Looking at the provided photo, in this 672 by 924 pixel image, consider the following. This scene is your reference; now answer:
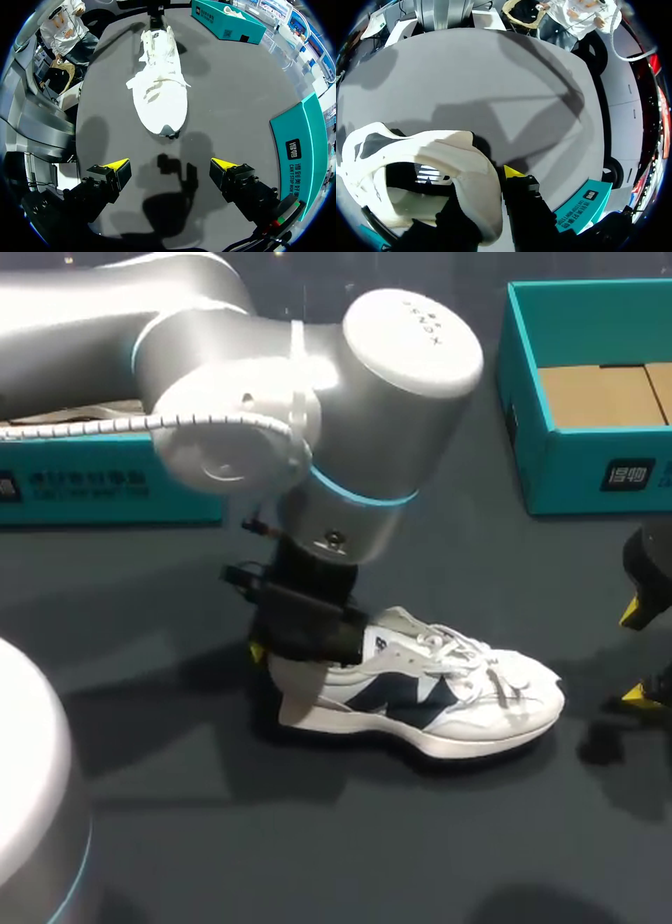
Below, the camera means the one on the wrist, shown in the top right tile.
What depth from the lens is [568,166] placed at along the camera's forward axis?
0.963ft

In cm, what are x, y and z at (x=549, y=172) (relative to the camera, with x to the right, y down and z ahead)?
(13.2, 12.6, 26.1)

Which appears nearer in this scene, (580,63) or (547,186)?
(547,186)

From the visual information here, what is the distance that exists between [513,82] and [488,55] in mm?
92

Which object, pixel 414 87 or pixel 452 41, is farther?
pixel 452 41

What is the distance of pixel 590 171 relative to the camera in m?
0.363

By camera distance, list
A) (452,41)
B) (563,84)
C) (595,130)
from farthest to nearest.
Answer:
(595,130) > (563,84) > (452,41)

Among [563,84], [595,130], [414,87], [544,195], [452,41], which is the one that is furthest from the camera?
[595,130]

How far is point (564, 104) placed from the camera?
0.305 meters

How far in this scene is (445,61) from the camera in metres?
0.193

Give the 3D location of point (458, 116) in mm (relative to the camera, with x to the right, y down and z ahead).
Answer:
(-77, -17, 197)

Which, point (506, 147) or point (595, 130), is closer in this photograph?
point (506, 147)

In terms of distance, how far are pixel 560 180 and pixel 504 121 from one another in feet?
0.834

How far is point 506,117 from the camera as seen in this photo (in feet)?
0.755

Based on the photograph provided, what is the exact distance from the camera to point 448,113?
190 millimetres

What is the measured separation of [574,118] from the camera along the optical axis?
321mm

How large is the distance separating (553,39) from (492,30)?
80.2 centimetres

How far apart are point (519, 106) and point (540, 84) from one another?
0.103 m

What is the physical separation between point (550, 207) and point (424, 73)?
501mm

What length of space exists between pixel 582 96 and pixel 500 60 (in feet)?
1.202

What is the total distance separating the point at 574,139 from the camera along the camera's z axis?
0.311 m

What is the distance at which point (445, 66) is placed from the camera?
19.3cm

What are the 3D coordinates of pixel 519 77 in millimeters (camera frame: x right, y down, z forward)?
(47, -119, 253)
